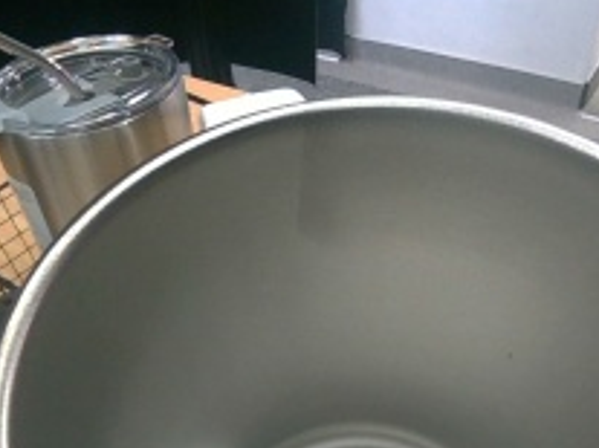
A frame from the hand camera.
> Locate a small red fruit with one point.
I can't spot any small red fruit.
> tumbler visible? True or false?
True.
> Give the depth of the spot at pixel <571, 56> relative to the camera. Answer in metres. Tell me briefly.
Estimated at 1.76 m.
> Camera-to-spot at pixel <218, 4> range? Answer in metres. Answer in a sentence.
The depth is 1.59 m.
